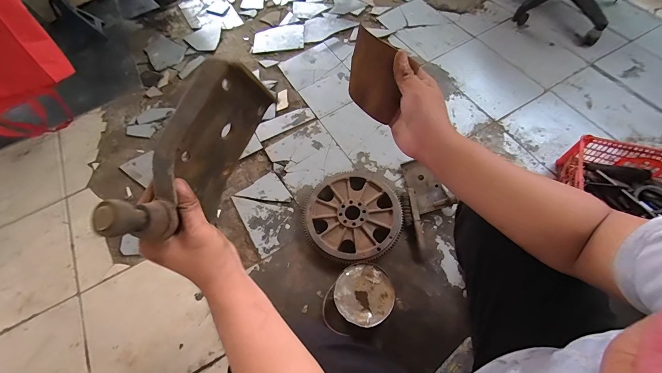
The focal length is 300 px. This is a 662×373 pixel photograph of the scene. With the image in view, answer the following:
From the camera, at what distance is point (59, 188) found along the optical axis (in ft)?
3.595

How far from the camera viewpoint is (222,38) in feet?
4.584

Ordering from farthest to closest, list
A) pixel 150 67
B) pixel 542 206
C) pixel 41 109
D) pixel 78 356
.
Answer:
pixel 150 67
pixel 41 109
pixel 78 356
pixel 542 206

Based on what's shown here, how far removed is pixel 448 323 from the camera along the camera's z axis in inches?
32.12

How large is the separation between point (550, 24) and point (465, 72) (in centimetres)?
32.3

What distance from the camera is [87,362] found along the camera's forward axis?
0.849 m

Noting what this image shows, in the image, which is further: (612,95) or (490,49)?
(490,49)

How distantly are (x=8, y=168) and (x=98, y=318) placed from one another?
73.9 centimetres

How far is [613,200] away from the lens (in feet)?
2.707

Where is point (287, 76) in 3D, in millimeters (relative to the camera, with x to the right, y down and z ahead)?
(-182, -466, 1266)

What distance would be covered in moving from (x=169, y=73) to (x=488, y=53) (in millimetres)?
1323

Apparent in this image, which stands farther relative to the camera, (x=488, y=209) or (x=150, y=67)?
(x=150, y=67)

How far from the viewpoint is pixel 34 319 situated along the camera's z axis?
2.975 ft

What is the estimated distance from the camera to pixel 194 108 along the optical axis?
1.013ft

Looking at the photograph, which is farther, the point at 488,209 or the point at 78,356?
the point at 78,356

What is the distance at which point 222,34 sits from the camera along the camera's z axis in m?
1.411

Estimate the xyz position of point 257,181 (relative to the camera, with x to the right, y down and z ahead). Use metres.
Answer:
(-0.262, -0.016, 1.072)

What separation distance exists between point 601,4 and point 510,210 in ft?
3.724

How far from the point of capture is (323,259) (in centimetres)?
93.7

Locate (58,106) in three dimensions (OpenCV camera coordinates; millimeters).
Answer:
(-960, -281, 1051)

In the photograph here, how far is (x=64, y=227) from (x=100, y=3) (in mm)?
1223

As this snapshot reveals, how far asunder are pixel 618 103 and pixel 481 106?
385mm

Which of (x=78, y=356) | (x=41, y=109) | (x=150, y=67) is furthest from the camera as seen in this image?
(x=150, y=67)
